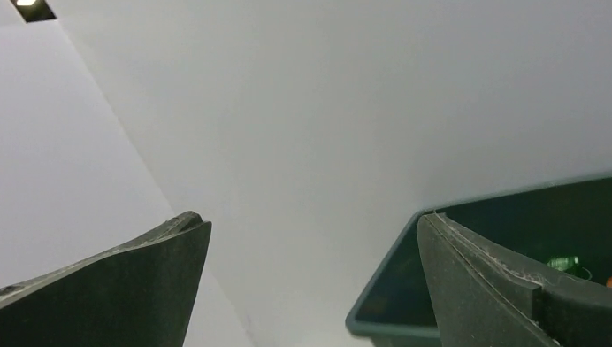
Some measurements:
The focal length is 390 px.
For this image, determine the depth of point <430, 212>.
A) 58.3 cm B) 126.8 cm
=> A)
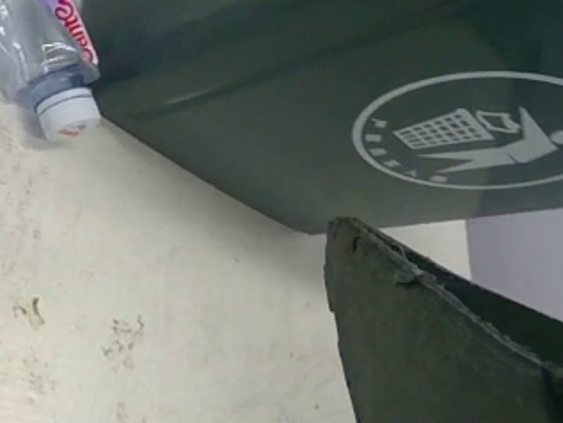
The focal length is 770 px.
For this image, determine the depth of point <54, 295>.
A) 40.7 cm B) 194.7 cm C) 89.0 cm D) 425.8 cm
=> A)
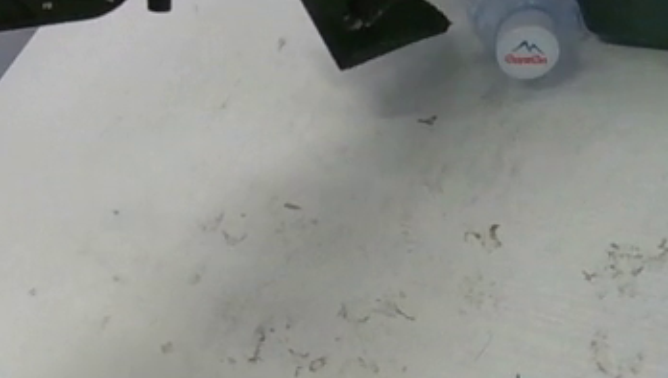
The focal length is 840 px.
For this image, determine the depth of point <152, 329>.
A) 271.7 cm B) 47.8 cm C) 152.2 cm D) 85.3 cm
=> B)
